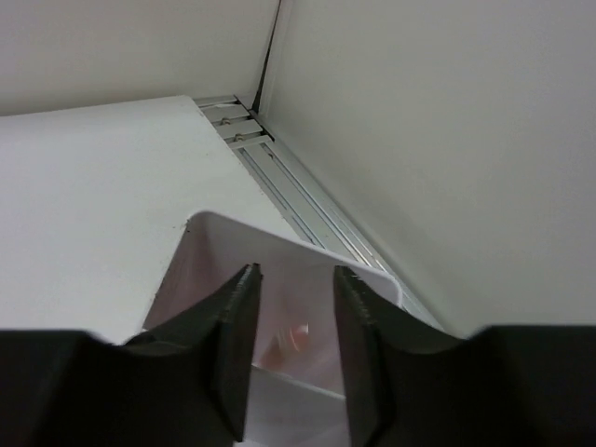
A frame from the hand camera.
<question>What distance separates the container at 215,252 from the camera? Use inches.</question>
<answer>~6.5 inches.</answer>
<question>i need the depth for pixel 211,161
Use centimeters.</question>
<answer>~35.8 centimeters.</answer>
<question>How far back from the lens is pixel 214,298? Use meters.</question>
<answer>~0.104 meters.</answer>
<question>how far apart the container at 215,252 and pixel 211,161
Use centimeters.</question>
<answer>~21.2 centimeters.</answer>
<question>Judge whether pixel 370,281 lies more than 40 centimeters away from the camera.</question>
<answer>No.</answer>
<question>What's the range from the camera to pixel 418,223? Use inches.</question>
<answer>~14.9 inches.</answer>
